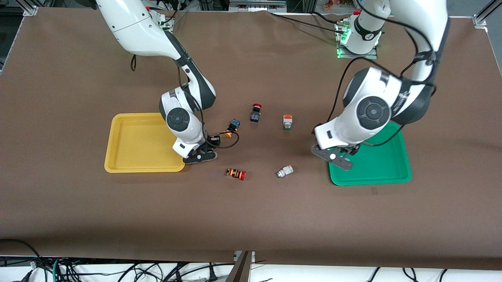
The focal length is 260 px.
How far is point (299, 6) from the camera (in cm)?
229.9
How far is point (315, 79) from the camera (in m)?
1.21
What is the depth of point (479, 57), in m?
1.26
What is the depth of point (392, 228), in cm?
99.3
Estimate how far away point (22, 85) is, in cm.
119.9
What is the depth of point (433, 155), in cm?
108.4
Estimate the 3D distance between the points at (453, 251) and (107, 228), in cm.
133.0
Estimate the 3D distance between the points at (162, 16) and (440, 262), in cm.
161.7
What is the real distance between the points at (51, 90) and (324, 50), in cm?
130.5
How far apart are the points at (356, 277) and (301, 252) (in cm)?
22.0
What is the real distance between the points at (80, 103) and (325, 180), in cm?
114.1
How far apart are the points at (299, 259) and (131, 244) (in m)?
0.64
